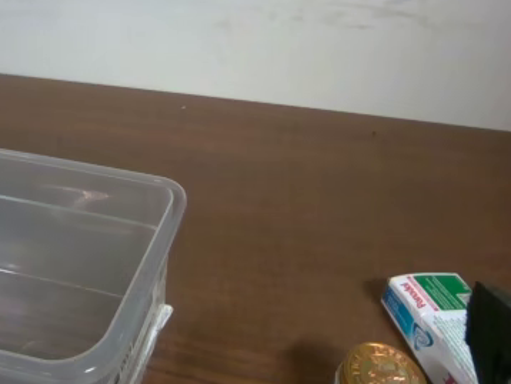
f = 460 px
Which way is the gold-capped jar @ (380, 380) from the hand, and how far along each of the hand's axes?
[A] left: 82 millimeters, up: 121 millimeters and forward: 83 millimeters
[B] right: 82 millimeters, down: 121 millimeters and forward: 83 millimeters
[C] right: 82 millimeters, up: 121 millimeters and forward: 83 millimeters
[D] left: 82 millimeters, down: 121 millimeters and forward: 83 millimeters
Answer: [B] right: 82 millimeters, down: 121 millimeters and forward: 83 millimeters
